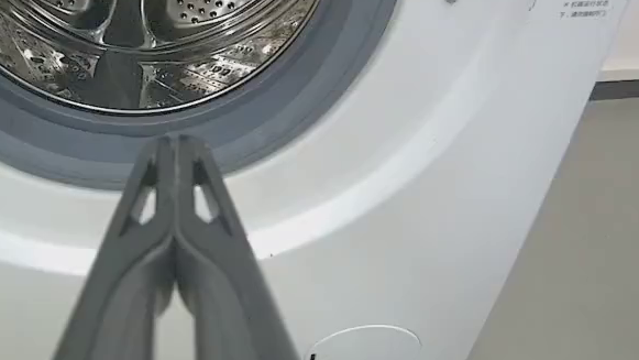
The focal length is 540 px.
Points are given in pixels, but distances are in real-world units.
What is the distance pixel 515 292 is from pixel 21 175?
635mm

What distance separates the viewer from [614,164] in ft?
3.271

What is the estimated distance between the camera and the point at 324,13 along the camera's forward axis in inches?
14.80

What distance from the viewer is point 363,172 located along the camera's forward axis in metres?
0.433

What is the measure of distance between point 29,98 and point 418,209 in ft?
1.069

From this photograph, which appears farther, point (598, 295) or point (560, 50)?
point (598, 295)

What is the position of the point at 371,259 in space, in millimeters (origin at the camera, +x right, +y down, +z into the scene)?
(39, 65, 477)

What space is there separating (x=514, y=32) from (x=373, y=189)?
147 millimetres

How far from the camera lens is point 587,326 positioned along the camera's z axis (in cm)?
75.8

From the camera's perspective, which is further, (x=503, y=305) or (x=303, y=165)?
(x=503, y=305)

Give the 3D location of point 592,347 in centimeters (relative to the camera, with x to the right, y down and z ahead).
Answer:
(30.9, 19.2, 73.5)

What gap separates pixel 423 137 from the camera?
0.413 meters

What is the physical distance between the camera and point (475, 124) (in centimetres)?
39.8

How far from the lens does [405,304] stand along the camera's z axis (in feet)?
1.745

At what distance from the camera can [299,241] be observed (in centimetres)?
44.8

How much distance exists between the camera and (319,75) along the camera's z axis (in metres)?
0.369

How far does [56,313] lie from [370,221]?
0.925 ft

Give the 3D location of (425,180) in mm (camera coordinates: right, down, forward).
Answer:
(73, -1, 424)

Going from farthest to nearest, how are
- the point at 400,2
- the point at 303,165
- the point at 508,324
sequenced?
1. the point at 508,324
2. the point at 303,165
3. the point at 400,2

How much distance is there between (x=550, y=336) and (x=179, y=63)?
55.1 cm

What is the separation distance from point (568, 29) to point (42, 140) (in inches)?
14.22

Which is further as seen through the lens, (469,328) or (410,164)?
(469,328)

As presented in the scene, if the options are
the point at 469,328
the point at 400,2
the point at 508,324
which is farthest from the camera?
the point at 508,324
